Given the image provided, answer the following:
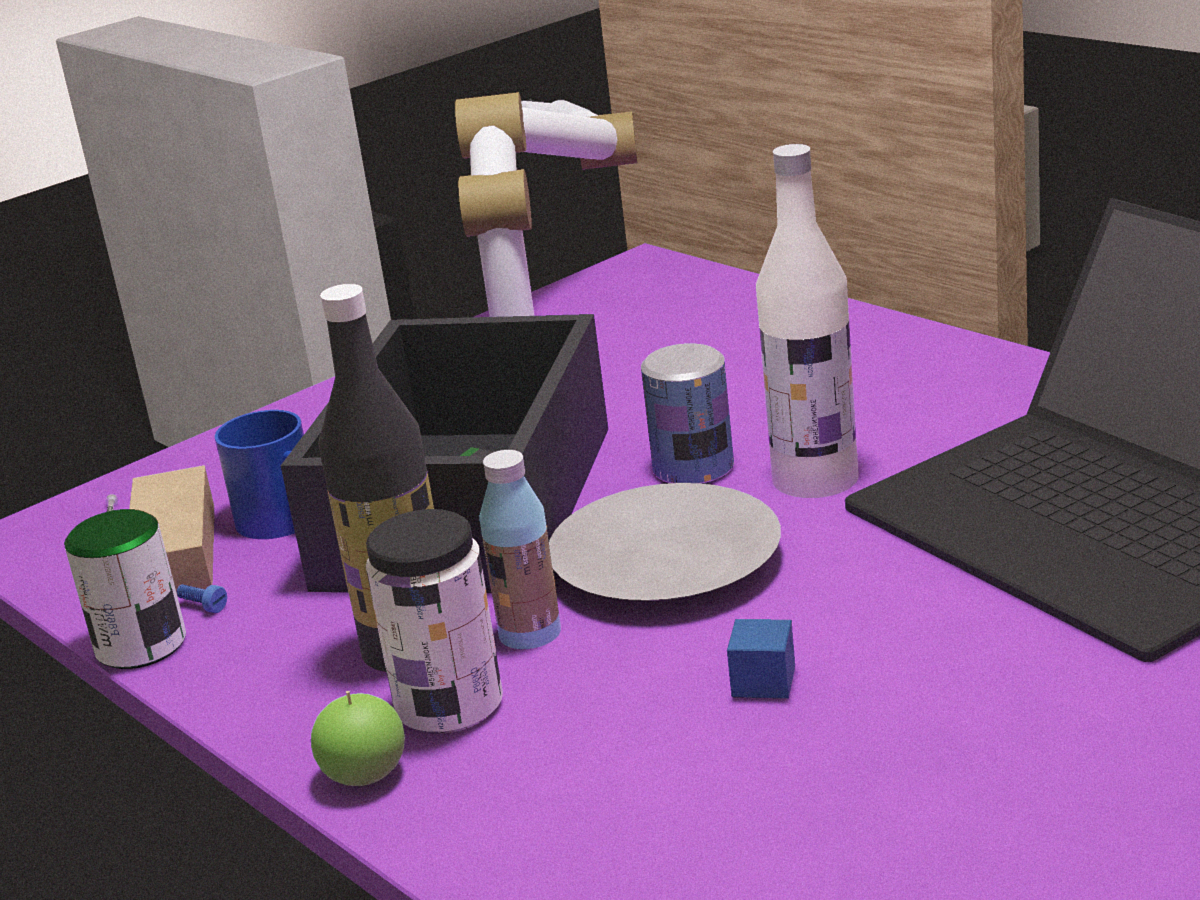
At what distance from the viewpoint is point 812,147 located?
2.634 m

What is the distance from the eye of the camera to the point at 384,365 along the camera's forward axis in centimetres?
170.4

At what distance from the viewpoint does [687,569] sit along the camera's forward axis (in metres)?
1.506

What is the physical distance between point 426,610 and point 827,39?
1.480m

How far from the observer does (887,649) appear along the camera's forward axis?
4.510 ft

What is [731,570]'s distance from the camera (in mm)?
1490

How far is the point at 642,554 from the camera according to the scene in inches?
60.48

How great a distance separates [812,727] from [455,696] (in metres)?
0.255

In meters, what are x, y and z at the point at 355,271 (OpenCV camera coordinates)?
(-0.462, -0.337, 3.486)

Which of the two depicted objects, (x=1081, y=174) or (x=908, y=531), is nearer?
(x=908, y=531)

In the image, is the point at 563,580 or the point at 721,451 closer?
the point at 563,580

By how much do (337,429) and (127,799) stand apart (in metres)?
1.786

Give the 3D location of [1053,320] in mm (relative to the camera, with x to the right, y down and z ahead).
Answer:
(1030, -294, 4192)

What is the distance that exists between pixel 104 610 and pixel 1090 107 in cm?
466.5

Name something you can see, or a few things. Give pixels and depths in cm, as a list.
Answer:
- jar [433, 620]: 129.5 cm
- cube [761, 658]: 132.0 cm

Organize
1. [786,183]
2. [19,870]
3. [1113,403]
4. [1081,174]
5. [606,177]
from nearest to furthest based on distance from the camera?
[786,183] → [1113,403] → [19,870] → [1081,174] → [606,177]

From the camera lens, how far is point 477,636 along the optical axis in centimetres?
131.9

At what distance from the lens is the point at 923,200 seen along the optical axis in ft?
8.247
